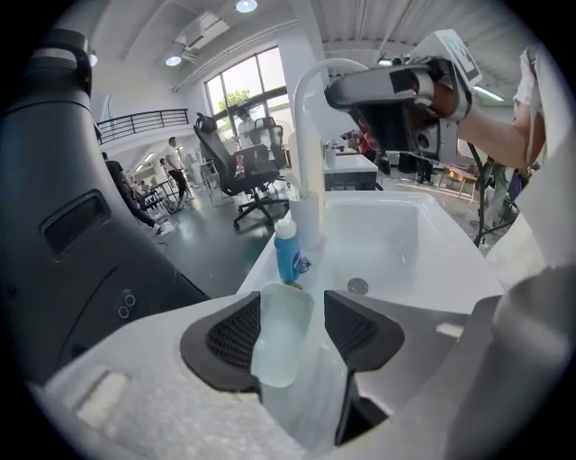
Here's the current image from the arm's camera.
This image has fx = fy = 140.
Depth to the small blue bottle at 285,251, please.
about 7.0 in

Can you see the drain?
yes

Compare the depth of pixel 270,323 and pixel 400,146. Which is farther?
pixel 270,323

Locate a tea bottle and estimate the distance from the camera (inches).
not in view

